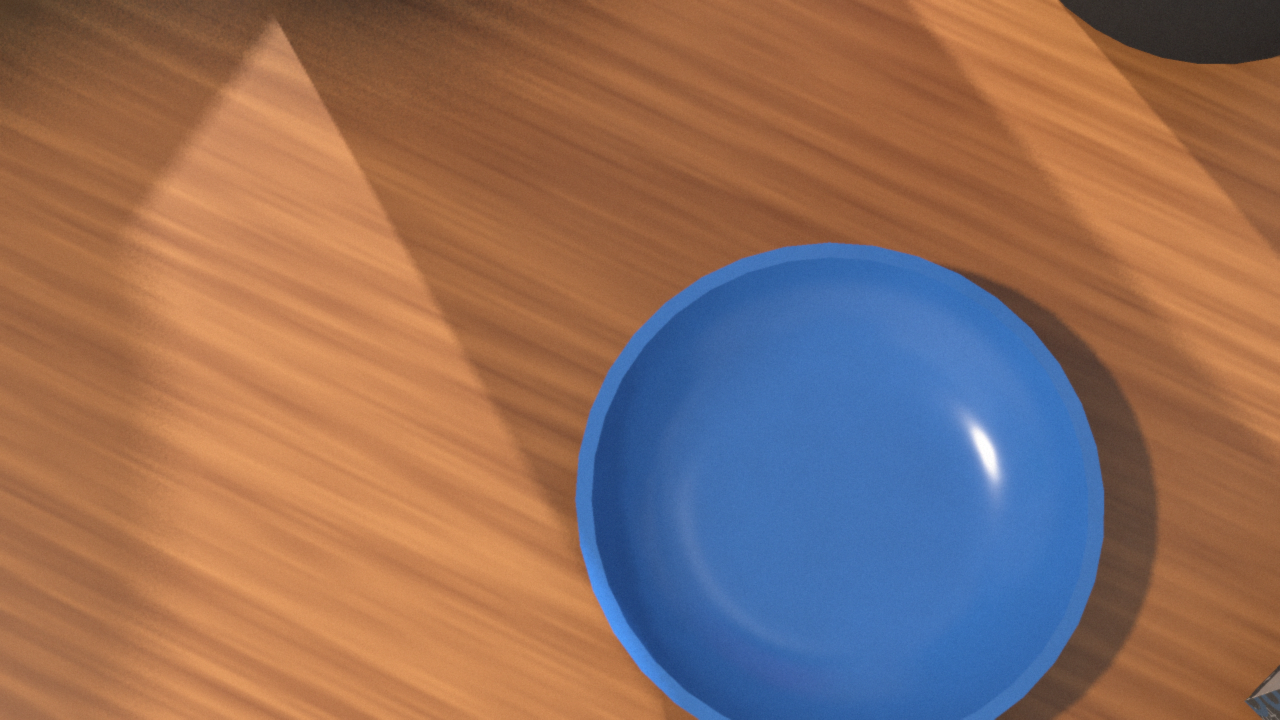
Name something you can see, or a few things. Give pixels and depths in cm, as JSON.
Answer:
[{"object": "bowl", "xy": [839, 493], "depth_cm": 42.9}]

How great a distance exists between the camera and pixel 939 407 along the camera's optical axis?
1.421ft

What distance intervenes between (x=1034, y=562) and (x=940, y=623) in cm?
2.1

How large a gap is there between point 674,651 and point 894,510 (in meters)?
0.053

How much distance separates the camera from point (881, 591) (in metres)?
0.425

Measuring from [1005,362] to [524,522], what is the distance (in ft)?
0.324

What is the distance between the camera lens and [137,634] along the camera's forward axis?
0.422m

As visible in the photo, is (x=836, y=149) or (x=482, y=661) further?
(x=836, y=149)

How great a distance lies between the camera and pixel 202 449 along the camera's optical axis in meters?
0.432

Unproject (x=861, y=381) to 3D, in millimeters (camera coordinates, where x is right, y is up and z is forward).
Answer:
(44, -4, 435)

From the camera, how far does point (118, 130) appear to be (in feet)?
1.469

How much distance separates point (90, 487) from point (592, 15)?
140 mm

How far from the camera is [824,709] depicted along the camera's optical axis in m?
0.412

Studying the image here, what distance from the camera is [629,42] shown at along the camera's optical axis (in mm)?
456

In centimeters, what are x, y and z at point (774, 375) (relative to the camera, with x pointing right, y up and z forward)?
(2.7, -0.3, 43.4)

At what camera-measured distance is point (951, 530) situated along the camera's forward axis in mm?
428
